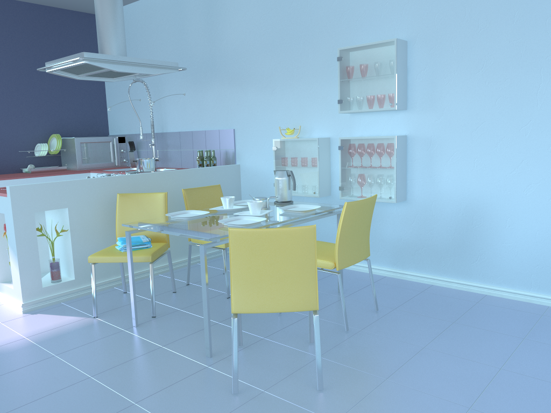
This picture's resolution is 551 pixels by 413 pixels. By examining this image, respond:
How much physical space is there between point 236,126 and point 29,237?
2006 millimetres

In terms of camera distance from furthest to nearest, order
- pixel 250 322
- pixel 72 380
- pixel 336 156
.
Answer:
pixel 336 156 → pixel 250 322 → pixel 72 380

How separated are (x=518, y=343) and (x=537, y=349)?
9 cm

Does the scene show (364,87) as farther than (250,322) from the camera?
Yes

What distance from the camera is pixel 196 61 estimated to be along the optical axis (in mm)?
4550

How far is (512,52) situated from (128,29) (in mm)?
3972

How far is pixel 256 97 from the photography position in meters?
4.11

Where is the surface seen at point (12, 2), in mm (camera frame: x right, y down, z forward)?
(-2667, -2062, 4831)

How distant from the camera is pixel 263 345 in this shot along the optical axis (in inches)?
95.1

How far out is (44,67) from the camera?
138 inches

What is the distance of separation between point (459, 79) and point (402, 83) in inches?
14.0

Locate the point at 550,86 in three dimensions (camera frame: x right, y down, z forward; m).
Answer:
(1.54, -0.67, 2.67)

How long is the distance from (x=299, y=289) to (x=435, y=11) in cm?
212

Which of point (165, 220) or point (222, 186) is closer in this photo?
point (165, 220)

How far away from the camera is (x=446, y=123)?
3.08 m

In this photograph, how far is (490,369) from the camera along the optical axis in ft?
6.90

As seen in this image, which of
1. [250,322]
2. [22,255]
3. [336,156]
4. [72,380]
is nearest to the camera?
[72,380]

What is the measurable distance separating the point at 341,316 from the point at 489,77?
1.68m

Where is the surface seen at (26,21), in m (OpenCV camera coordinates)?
(-2.58, -1.92, 4.94)

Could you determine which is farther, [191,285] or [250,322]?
[191,285]

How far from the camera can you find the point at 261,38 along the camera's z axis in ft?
13.1

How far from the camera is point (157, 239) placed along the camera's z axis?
3.18 m

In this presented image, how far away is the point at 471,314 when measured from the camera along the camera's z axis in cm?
273
